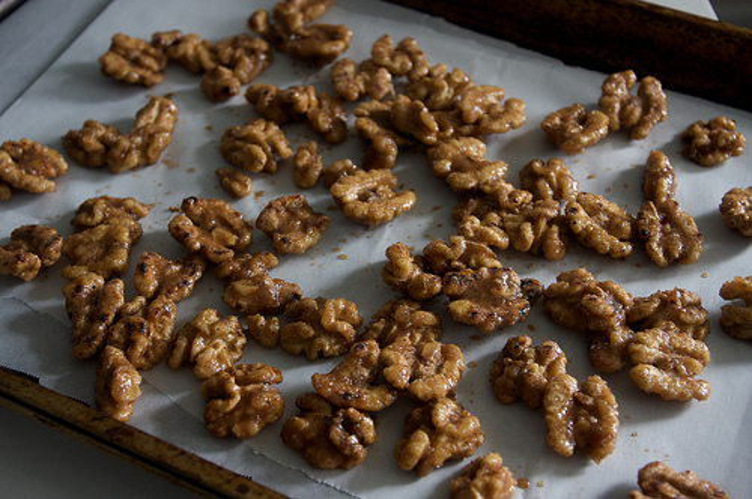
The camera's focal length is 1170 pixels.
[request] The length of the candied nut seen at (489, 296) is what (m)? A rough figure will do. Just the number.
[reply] 0.03
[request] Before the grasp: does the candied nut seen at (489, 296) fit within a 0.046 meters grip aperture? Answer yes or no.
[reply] Yes.
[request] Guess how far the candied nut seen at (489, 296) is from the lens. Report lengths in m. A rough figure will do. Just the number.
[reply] 0.39
